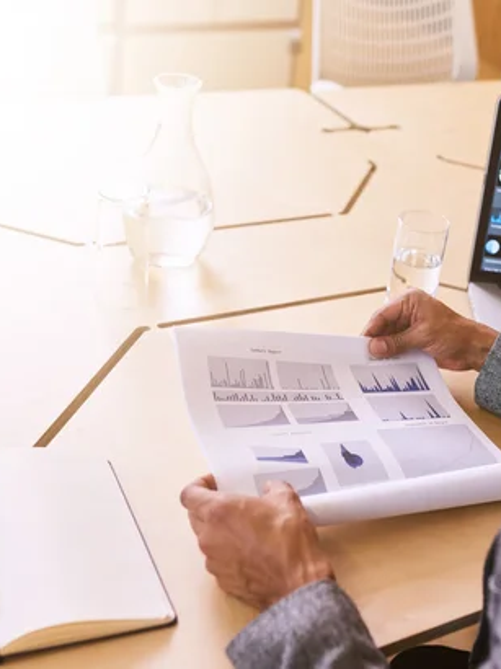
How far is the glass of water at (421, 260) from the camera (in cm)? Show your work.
Opposite edges: (415, 209), (398, 297)
True size ≈ 13.2 cm
Size in the image = √((415 − 398)² + (297 − 209)²) = 90 px
Focal length ≈ 1000 px
Depth = focal length × true size ÷ size in the image = 1000 × 13.2 ÷ 90 = 146.7 cm
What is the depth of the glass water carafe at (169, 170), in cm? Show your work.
Opposite edges: (169, 73), (168, 268)
True size ≈ 27.7 cm
Size in the image = √((169 − 168)² + (268 − 73)²) = 195 px
Depth = focal length × true size ÷ size in the image = 1000 × 27.7 ÷ 195 = 142.1 cm
